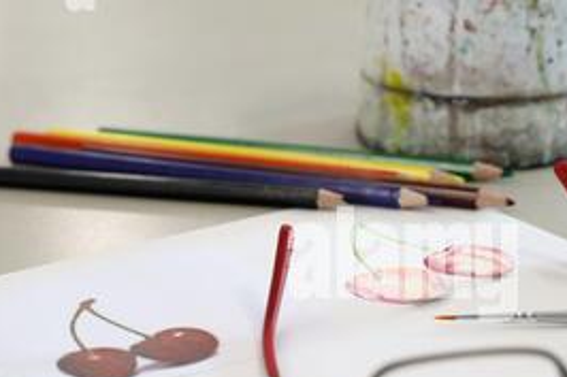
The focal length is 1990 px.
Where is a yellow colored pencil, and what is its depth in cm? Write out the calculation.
Position in the image: (256, 158)
Edges: (47, 133), (461, 179)
Size in pixels = sqrt((461 - 47)**2 + (179 - 133)**2) = 417 px
Real size ~ 15.8 cm
Depth = focal length * real size / size in pixels = 1990 * 15.8 / 417 = 75.4 cm
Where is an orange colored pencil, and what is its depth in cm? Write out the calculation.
Position in the image: (197, 154)
Edges: (13, 137), (444, 179)
Size in pixels = sqrt((444 - 13)**2 + (179 - 137)**2) = 433 px
Real size ~ 16.7 cm
Depth = focal length * real size / size in pixels = 1990 * 16.7 / 433 = 76.8 cm
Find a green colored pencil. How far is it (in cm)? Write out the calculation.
Position in the image: (322, 150)
Edges: (101, 128), (506, 171)
Size in pixels = sqrt((506 - 101)**2 + (171 - 128)**2) = 407 px
Real size ~ 15.5 cm
Depth = focal length * real size / size in pixels = 1990 * 15.5 / 407 = 75.8 cm
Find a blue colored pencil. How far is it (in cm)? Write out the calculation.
Position in the image: (212, 175)
Edges: (11, 150), (425, 197)
Size in pixels = sqrt((425 - 11)**2 + (197 - 150)**2) = 417 px
Real size ~ 15.9 cm
Depth = focal length * real size / size in pixels = 1990 * 15.9 / 417 = 75.9 cm
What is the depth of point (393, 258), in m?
0.692
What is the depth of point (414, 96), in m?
0.777
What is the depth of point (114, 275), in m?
0.676
